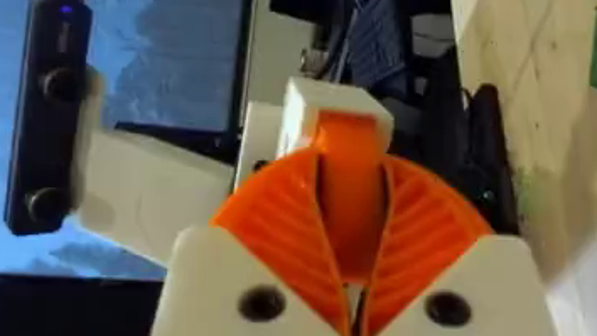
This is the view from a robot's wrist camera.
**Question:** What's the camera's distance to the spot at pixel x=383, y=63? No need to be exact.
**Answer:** 89 cm

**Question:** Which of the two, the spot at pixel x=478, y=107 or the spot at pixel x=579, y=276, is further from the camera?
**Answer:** the spot at pixel x=478, y=107

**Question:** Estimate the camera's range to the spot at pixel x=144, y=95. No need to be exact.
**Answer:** 218 cm

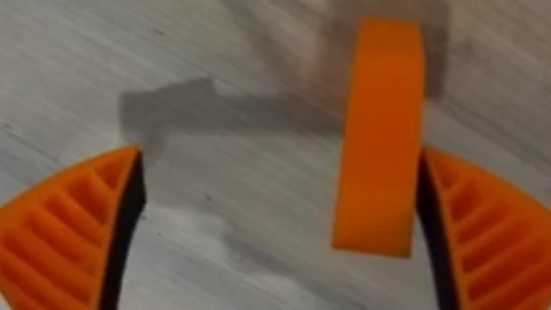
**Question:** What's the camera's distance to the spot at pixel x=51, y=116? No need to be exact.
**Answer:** 26 cm

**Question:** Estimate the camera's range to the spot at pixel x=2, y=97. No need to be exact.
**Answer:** 26 cm

